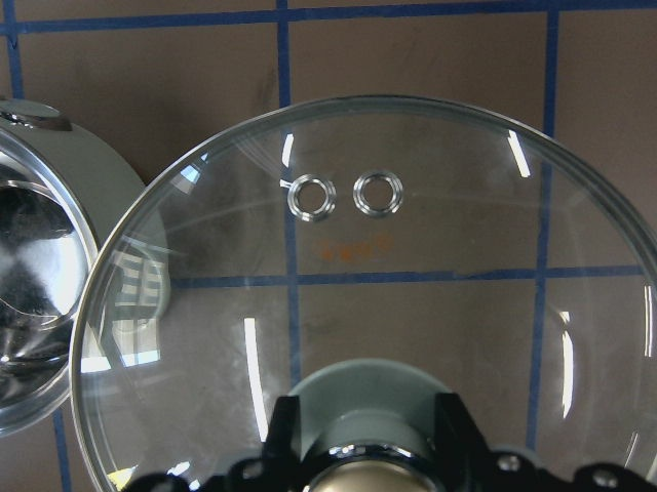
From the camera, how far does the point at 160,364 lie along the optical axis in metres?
0.215

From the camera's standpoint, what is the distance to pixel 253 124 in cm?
17.8

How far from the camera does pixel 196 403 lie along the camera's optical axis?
0.226 m

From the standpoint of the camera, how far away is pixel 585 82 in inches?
16.56

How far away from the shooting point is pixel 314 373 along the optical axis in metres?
0.144

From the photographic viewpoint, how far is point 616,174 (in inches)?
17.06

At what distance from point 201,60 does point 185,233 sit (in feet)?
0.900

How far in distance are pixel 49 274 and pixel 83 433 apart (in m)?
0.272

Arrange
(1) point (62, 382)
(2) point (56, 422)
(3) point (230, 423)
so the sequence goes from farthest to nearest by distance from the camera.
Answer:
(2) point (56, 422)
(1) point (62, 382)
(3) point (230, 423)

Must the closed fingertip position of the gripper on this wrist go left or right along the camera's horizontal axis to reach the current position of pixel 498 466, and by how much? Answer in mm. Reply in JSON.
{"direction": "right", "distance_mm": 27}

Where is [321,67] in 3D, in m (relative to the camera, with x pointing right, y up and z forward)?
(-0.011, 0.156, 0.421)

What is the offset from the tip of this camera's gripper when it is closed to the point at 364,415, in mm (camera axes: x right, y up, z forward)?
(-2, 9, -20)

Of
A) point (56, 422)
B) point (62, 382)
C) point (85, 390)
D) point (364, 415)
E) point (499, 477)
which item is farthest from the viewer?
point (56, 422)

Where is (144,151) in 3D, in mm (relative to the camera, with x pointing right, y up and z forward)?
(-174, 84, 434)

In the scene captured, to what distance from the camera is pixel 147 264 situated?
7.87 inches

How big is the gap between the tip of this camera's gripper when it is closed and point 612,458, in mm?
104

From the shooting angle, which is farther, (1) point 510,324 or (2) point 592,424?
(1) point 510,324

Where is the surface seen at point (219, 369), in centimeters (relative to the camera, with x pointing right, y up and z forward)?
(-5.6, -6.1, 22.8)

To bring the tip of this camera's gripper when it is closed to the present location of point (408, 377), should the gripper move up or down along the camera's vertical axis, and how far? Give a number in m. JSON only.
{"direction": "up", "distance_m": 0.020}

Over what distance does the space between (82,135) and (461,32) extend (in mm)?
329

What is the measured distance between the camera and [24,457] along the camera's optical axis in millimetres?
488

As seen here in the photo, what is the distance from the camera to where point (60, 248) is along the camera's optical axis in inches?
16.09

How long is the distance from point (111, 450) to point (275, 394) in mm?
78

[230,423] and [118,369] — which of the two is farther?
[230,423]

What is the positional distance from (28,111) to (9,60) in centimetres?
12.6

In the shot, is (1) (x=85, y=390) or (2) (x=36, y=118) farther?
(2) (x=36, y=118)

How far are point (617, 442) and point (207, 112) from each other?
1.263 feet
